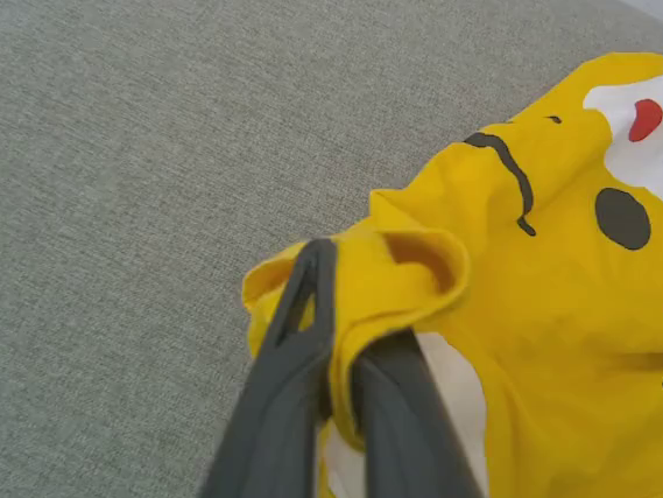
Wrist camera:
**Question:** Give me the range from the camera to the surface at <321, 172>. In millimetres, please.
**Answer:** 240 mm

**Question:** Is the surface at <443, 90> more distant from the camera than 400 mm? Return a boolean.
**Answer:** False

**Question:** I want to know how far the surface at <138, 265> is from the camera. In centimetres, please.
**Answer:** 21.1 cm

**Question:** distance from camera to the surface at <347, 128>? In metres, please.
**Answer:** 0.253 m

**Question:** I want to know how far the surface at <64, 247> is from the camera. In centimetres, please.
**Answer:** 20.9 cm

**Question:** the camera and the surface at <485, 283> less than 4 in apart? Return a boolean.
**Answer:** False

